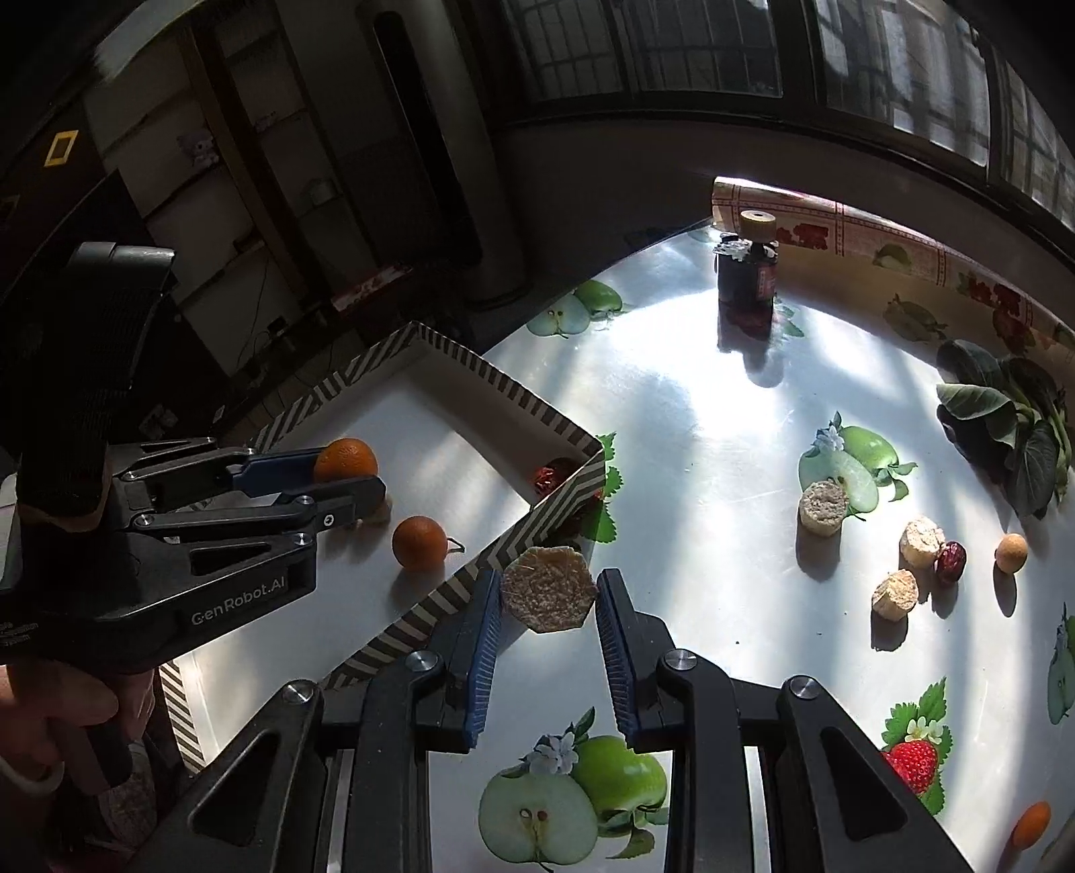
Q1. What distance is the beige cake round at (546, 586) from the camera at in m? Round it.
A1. 0.11

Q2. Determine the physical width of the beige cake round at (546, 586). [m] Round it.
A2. 0.03

